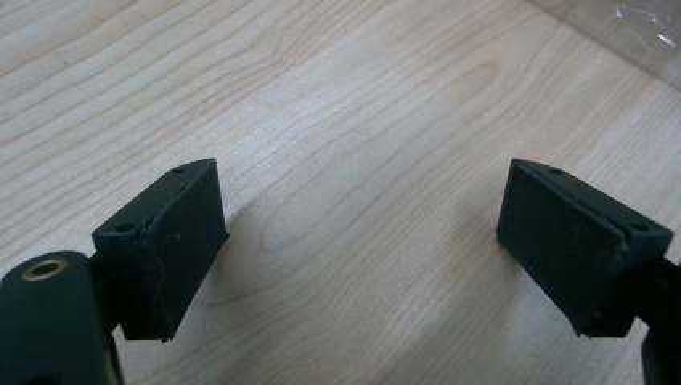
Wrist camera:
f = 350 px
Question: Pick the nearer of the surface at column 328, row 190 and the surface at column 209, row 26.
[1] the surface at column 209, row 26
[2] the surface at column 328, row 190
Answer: [2] the surface at column 328, row 190

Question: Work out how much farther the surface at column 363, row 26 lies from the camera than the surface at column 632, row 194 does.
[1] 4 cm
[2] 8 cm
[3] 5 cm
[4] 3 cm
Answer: [4] 3 cm

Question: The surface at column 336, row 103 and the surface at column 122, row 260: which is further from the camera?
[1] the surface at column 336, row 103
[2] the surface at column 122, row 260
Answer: [1] the surface at column 336, row 103

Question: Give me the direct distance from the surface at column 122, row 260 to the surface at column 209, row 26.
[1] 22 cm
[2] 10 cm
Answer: [2] 10 cm

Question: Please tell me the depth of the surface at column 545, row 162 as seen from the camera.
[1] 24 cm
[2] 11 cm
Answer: [2] 11 cm

